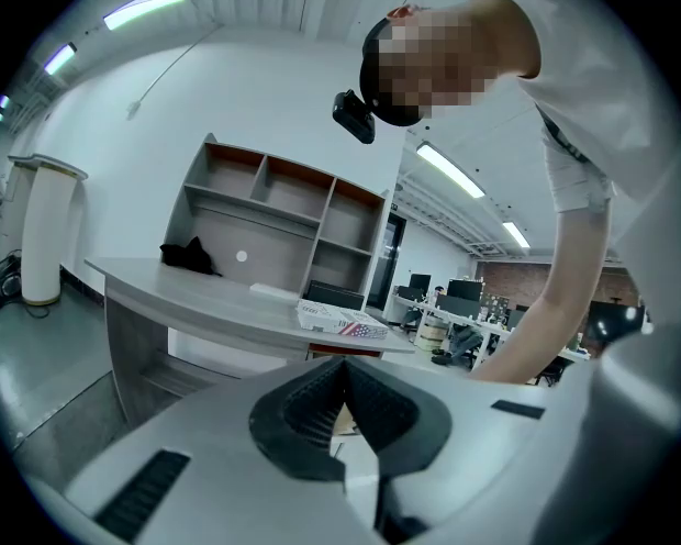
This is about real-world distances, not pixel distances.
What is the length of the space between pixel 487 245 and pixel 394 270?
2914 mm

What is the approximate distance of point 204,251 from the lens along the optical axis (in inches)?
25.13

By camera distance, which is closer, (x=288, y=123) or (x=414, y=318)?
(x=288, y=123)

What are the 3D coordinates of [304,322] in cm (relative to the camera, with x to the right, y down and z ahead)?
(-8.4, 11.9, 37.9)

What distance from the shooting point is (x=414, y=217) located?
3.650 metres

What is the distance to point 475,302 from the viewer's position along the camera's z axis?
188.8cm

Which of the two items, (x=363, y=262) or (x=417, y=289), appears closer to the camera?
(x=363, y=262)

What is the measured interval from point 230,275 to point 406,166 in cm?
283.8

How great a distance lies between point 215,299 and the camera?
376 mm

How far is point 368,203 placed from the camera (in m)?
0.819

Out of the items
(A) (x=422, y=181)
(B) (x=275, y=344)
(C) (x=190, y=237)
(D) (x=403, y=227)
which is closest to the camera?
(B) (x=275, y=344)

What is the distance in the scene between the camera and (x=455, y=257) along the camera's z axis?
4.339 metres

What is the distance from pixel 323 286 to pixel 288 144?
29.69 inches

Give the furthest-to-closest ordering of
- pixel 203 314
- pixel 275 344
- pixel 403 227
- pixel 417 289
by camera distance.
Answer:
1. pixel 403 227
2. pixel 417 289
3. pixel 275 344
4. pixel 203 314

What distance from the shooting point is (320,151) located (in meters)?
0.760

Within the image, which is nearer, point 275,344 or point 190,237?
point 275,344

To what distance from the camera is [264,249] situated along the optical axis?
28.18 inches

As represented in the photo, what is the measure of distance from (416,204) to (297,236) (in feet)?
11.714

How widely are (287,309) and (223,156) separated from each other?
30.75 inches

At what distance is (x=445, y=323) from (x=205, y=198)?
3.518 m

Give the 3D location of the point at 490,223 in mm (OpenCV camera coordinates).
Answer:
(3383, -1106, 2901)

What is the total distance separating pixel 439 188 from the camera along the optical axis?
2580mm

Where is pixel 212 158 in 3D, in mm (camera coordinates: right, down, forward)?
(-615, -546, 586)
